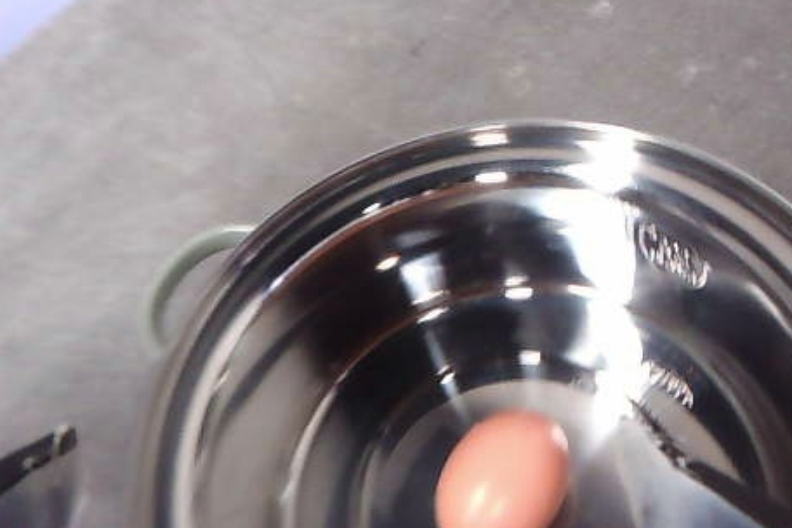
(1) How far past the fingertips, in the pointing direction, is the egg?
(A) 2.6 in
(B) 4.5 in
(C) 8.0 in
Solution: B
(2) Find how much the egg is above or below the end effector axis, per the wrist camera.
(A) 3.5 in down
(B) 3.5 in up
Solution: A
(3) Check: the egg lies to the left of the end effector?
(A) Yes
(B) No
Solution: B
